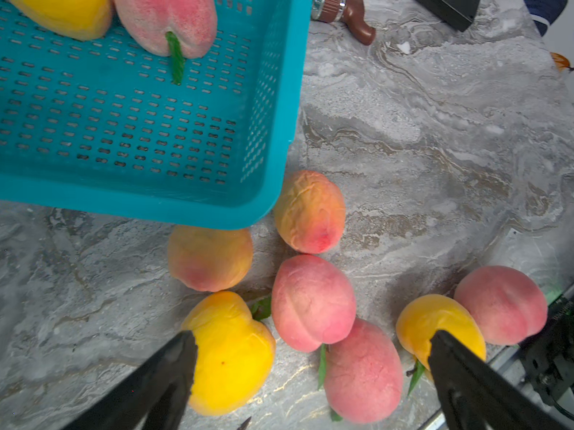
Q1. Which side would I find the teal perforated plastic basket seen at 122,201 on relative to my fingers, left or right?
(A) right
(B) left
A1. B

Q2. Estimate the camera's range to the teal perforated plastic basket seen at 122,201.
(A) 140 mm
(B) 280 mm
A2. A

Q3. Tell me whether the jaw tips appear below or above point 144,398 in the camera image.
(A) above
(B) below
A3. A

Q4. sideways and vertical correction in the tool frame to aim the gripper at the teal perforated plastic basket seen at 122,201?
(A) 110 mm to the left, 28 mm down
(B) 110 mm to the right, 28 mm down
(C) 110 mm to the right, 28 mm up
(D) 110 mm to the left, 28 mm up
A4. D

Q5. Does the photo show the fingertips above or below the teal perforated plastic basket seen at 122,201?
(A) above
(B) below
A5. B

